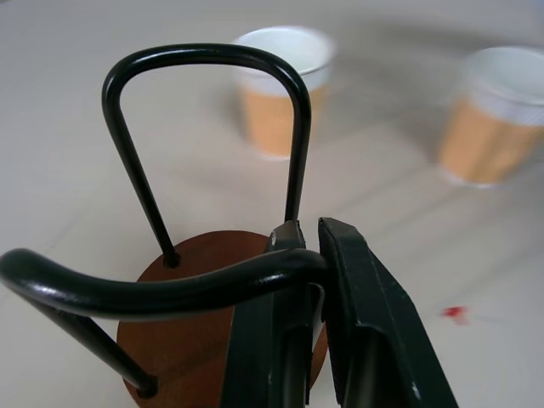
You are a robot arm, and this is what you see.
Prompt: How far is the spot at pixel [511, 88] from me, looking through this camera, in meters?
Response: 0.227 m.

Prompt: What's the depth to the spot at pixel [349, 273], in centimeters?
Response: 6.8 cm.

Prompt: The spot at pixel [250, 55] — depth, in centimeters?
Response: 9.0 cm.

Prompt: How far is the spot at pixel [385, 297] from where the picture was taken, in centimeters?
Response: 6.5 cm.

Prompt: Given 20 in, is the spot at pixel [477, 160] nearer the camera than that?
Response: Yes.

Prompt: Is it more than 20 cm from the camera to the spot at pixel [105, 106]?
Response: No.

